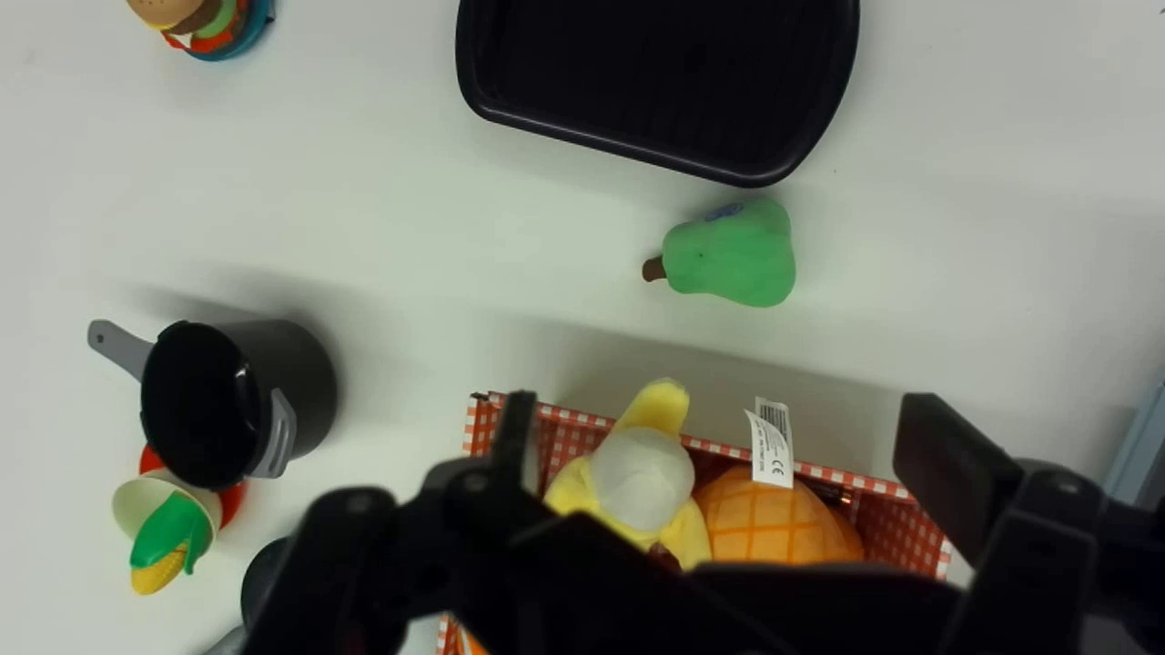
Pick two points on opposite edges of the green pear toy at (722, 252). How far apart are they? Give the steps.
True size ≈ 7.9 cm
Endpoints: (663, 252), (792, 252)
Apparent size = 792 − 663 = 129 px
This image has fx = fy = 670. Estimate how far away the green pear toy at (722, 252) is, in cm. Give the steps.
Distance from the camera = focal length × true size ÷ apparent size = 670 × 7.9 ÷ 129 = 41.0 cm
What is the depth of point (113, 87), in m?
0.545
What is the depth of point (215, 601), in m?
0.566
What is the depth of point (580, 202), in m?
0.461
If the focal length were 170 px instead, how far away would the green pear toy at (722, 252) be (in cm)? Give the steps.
Distance from the camera = focal length × true size ÷ apparent size = 170 × 7.9 ÷ 129 = 10.4 cm
